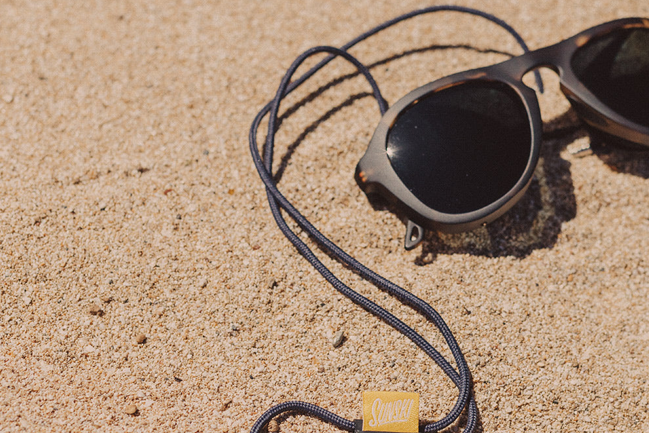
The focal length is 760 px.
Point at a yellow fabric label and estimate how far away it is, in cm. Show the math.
Pixel: (391, 411)
Opposite edges: (363, 411), (419, 413)
Apparent span = √((419 − 363)² + (413 − 411)²) = 56 px
Actual span ≈ 1.7 cm
Depth = focal length × actual span ÷ apparent span = 760 × 1.7 ÷ 56 = 23.1 cm
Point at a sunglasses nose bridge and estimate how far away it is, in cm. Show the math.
Pixel: (532, 63)
Opposite edges: (501, 69), (559, 57)
Apparent span = √((559 − 501)² + (69 − 57)²) = 59 px
Actual span ≈ 2.2 cm
Depth = focal length × actual span ÷ apparent span = 760 × 2.2 ÷ 59 = 28.3 cm
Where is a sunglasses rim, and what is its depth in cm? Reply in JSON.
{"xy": [512, 78], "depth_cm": 27.7}
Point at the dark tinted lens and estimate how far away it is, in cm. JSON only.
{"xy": [645, 78], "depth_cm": 29.1}
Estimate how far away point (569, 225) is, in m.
0.280
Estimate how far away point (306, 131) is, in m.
0.288
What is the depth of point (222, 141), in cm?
28.2
